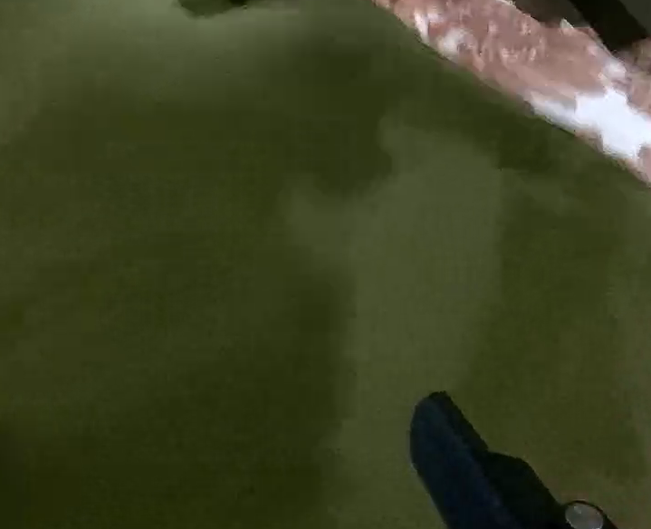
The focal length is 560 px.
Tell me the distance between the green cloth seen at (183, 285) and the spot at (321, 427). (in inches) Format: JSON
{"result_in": 2.4}
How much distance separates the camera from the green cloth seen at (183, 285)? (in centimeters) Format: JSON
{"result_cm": 16.7}
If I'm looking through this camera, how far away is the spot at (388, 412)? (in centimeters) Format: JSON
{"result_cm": 16.2}
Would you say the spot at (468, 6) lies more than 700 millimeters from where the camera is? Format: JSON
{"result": false}
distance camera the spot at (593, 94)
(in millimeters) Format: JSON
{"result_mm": 374}
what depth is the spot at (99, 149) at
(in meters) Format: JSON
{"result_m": 0.185}
